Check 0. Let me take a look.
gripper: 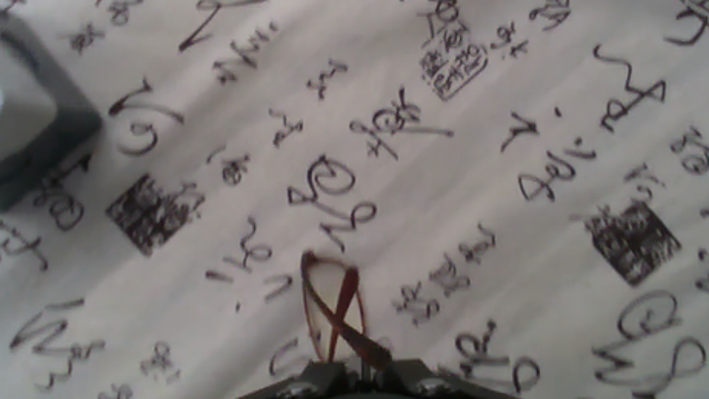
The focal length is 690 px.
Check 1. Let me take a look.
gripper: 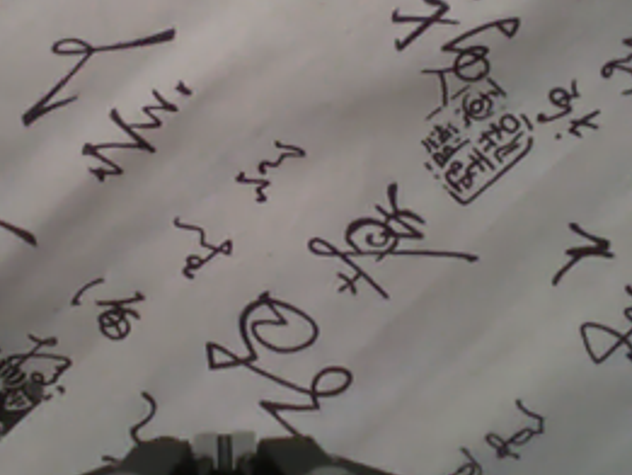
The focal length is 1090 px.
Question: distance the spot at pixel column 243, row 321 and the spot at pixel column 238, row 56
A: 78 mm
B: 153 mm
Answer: A

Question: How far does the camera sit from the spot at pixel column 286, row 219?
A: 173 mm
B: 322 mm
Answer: B

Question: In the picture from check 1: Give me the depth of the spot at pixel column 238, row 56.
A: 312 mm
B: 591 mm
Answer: A

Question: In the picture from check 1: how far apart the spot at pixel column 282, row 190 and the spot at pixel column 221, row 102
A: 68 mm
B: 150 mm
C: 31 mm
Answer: C

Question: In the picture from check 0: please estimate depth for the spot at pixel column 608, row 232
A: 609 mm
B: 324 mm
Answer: B

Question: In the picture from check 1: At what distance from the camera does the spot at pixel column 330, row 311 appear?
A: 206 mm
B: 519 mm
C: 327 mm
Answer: C

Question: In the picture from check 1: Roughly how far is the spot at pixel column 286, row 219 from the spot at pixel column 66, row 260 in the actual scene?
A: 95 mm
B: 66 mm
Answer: B

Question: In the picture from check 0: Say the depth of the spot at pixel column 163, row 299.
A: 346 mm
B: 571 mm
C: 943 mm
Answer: A

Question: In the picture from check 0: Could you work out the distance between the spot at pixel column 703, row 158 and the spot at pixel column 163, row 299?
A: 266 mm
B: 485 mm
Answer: A

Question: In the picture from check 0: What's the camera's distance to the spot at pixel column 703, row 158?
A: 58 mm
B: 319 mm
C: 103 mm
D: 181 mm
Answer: B

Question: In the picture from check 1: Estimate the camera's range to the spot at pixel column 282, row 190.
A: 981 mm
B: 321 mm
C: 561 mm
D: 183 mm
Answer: B

